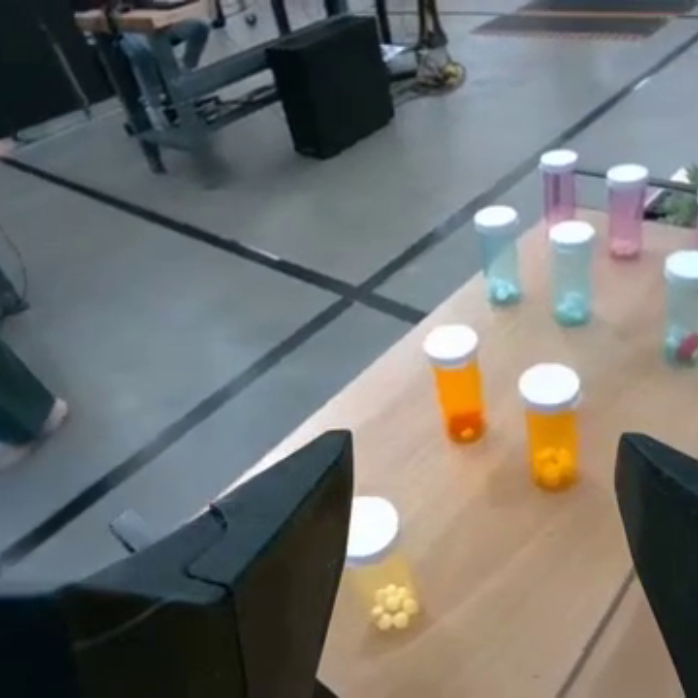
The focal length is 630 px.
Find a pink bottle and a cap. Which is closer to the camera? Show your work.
Pink bottle: pixel (627, 175), depth ≈ 41.7 cm
Cap: pixel (450, 342), depth ≈ 30.5 cm
Compare the depths: 30.5 < 41.7
Closer: cap
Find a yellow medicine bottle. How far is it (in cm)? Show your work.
Location: (549, 386)
Endpoints: (528, 427), (576, 427)
Apparent span = 576 - 528 = 48 px
Actual span ≈ 2.1 cm
Distance = focal length * actual span / apparent span = 630 * 2.1 / 48 = 27.6 cm
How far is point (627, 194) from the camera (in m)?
0.421
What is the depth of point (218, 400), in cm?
193.5
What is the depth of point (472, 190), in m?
2.763
